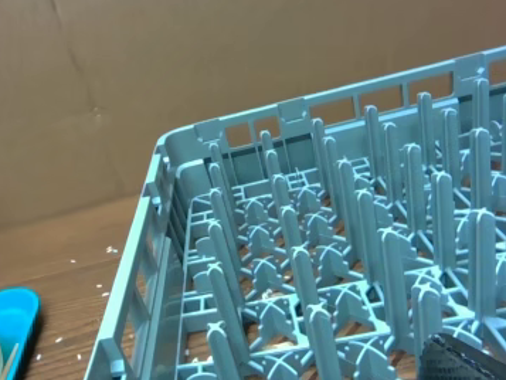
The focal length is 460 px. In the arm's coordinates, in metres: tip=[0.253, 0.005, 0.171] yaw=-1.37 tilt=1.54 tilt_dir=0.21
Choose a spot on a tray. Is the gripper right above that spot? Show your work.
Tray: pixel (16, 311)
Where the gripper would land: below the picture
Offset right in the picture ~ -0.239 m
Offset up in the picture ~ 0.285 m
Picture right, in the arm's axes = (cos(yaw), sin(yaw)) = (cos(-1.37), sin(-1.37)) = (0.199, -0.980)
Picture up, in the arm's axes = (-sin(yaw), cos(yaw)) = (0.980, 0.199)
Move = offset right * picture right + offset up * picture up = -0.239 * (0.199, -0.980) + 0.285 * (0.980, 0.199) = (0.232, 0.291) m
Goal = tip + move = (0.253, 0.005) + (0.232, 0.291) = (0.485, 0.296) m
Distance to move = sqrt(0.232**2 + 0.291**2) = 0.372 m
Lined up (within 0.02 m)? 0.372 >= 0.02, so no
